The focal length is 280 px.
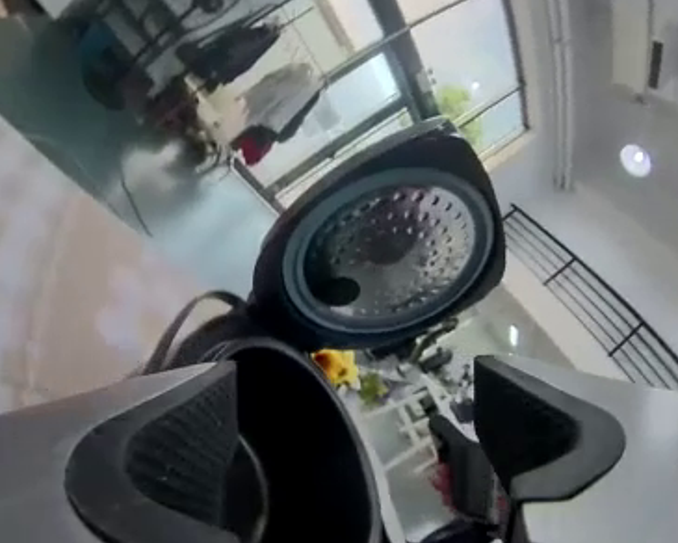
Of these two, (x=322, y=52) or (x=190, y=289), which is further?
(x=322, y=52)

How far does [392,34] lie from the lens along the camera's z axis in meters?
2.43

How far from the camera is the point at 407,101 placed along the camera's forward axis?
308.3cm

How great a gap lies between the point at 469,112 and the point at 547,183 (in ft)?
8.43

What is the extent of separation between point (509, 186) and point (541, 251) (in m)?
1.27

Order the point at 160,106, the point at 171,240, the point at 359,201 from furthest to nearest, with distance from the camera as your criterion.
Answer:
the point at 160,106, the point at 171,240, the point at 359,201

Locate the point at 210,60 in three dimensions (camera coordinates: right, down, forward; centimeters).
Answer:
(-111.5, -172.4, 186.2)

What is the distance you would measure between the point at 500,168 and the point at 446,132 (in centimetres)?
486.1

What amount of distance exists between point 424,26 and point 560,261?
408.1cm

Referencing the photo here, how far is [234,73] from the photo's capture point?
1.96 meters

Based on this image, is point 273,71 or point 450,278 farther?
point 273,71

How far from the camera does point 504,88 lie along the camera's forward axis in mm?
3290

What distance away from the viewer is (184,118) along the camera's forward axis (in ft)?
7.15

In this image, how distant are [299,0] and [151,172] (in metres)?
2.15

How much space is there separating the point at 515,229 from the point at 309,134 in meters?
3.97

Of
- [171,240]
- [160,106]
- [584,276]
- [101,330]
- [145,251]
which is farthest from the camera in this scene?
[584,276]

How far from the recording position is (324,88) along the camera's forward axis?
2.73 metres

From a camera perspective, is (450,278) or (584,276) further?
(584,276)

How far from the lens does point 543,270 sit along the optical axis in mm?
4007

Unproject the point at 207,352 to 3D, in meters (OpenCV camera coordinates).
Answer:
(-0.104, 0.066, 0.216)

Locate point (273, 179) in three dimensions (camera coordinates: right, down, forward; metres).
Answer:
(-0.826, -1.136, 3.365)

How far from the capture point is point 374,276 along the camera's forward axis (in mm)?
313

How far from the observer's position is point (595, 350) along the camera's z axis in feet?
10.18
